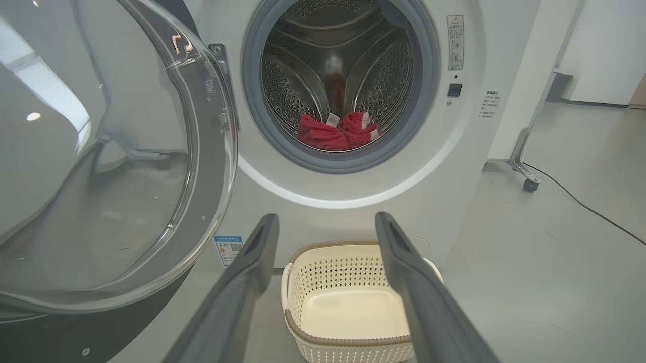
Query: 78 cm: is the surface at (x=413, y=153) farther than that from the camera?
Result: Nope.
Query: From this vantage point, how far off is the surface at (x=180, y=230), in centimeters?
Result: 29.1
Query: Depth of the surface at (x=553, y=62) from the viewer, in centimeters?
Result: 87.0
